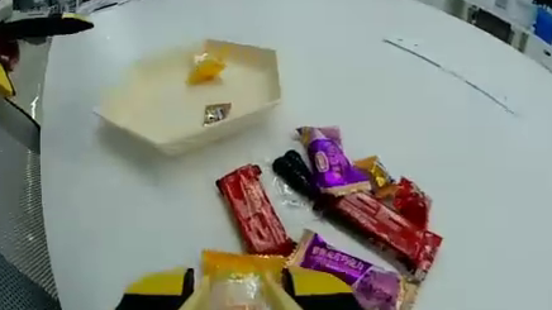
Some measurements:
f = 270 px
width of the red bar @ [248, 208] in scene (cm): 2.7
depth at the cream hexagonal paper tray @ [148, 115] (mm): 287
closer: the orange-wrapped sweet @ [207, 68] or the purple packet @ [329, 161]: purple packet
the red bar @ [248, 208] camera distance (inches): 7.1
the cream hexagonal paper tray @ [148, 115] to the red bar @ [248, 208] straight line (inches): 6.8
